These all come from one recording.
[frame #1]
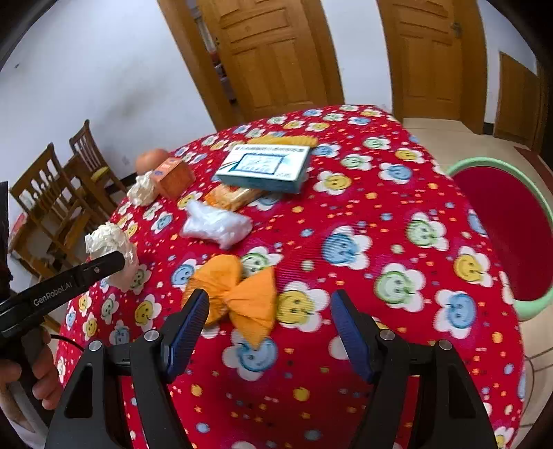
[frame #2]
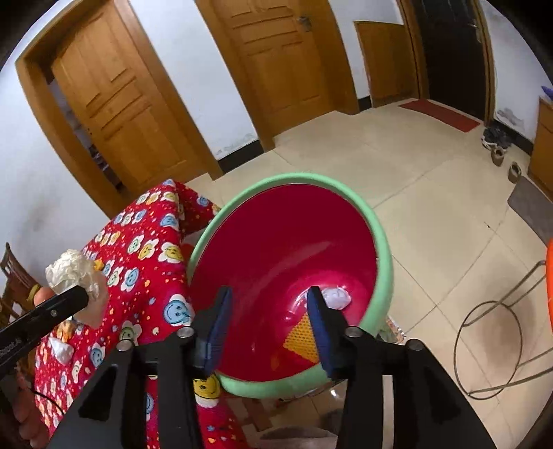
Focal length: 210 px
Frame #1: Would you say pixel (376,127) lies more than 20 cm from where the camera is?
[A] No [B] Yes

B

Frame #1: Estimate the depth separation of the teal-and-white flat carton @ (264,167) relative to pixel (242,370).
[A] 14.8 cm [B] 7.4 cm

B

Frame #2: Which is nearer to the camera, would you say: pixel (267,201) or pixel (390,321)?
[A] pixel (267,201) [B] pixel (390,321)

A

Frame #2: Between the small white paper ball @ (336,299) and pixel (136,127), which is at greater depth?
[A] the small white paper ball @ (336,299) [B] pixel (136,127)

B

